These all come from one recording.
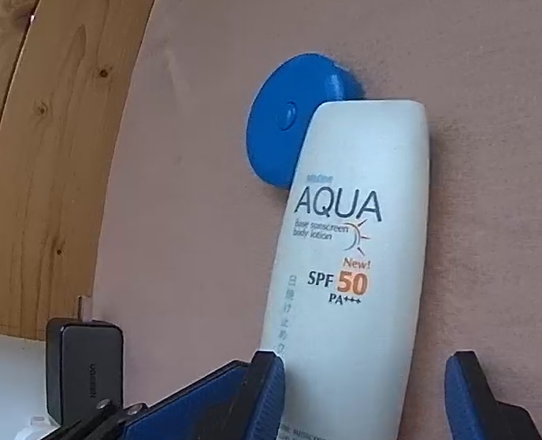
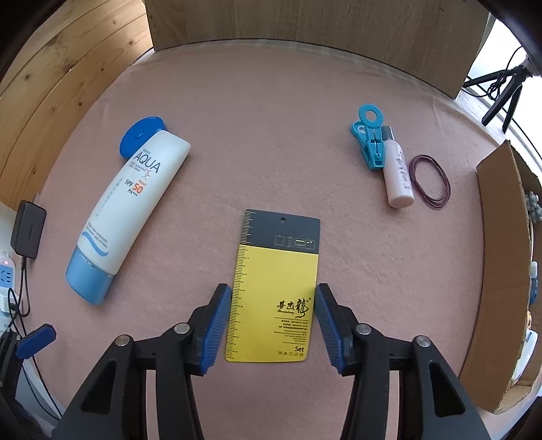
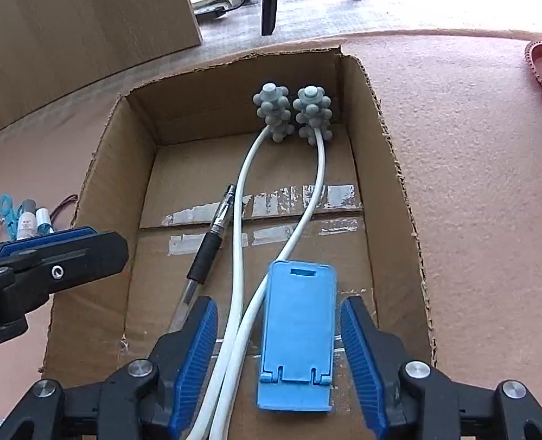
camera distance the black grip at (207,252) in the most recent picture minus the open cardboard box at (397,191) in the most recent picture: 5.0 cm.
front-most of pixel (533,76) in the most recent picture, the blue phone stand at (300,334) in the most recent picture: The blue phone stand at (300,334) in the most recent picture.
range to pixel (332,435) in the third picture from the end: 11.7 cm.
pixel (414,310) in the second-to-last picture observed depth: 11.7 cm.
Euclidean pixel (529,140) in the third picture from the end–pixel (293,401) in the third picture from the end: 9.4 cm.
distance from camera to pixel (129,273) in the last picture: 20.9 cm.
